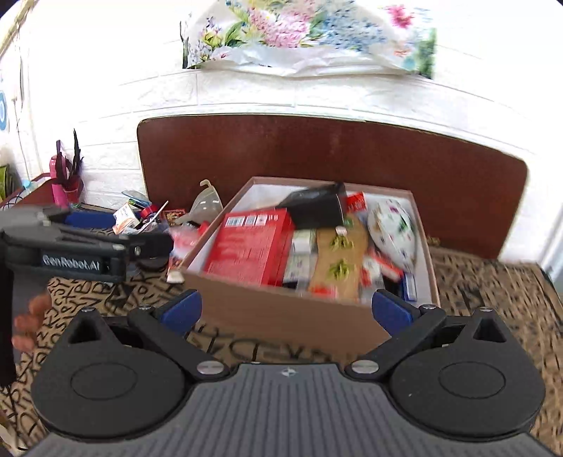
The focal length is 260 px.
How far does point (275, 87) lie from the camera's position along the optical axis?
1.423 feet

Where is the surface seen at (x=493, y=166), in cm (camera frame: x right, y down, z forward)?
(38.2, -11.3, 36.9)

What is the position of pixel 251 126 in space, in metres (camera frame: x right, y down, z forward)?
(-0.069, -0.188, 0.463)

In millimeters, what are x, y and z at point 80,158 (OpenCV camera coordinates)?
(-671, -224, 630)

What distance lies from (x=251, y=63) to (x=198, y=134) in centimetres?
18.1

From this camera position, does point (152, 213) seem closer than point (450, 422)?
No

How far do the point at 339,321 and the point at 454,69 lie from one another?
45.5cm

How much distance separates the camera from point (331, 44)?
343mm

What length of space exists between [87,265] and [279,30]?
418 mm

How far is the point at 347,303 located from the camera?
0.246 meters

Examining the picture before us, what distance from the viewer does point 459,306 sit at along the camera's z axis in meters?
0.361

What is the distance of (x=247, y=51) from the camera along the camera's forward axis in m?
0.389

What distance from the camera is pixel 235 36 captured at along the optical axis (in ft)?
1.185

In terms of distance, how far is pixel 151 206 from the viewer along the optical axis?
578 mm

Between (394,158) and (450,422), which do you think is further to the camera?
(394,158)

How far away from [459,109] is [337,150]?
0.813 ft

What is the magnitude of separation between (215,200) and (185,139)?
0.507ft

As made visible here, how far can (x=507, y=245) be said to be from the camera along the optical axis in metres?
0.433

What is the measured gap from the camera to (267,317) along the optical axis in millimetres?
294

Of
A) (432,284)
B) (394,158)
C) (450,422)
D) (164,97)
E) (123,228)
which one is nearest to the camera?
(450,422)

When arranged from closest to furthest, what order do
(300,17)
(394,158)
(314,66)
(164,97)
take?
(300,17), (314,66), (394,158), (164,97)

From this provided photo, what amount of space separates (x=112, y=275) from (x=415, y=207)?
41.2 centimetres

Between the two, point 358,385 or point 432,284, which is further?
point 432,284
